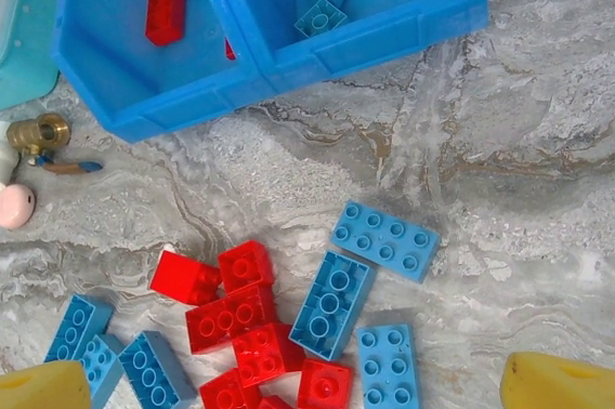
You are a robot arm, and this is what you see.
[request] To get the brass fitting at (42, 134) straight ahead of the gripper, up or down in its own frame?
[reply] It's down.
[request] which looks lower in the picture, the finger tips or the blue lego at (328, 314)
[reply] In the picture, the finger tips appear lower than the blue lego at (328, 314).
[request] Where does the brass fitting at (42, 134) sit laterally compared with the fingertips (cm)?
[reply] Around 25.9cm left.
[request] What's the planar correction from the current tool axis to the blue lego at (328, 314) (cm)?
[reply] Go 2.4cm right and 10.0cm down.
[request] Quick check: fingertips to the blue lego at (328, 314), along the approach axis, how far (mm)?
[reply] Around 149mm forward.
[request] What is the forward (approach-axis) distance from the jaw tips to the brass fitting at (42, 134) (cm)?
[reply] About 36.5cm.
